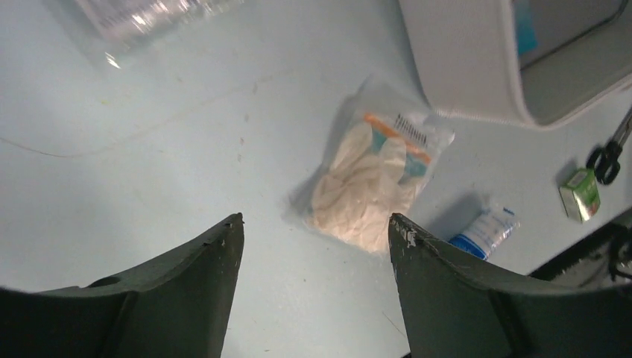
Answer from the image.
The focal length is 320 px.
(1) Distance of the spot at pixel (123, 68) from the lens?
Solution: 176 mm.
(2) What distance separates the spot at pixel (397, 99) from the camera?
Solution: 249 mm.
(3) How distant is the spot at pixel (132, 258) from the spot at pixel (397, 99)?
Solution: 219 mm.
